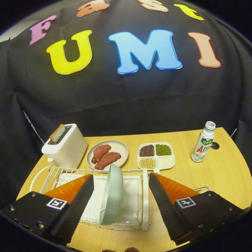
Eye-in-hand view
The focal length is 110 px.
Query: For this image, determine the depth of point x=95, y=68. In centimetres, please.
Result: 51.5cm
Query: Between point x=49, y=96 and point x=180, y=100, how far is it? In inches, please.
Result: 31.6in
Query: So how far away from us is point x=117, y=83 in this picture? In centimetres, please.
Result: 56.8cm
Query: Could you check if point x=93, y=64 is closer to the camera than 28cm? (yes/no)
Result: no
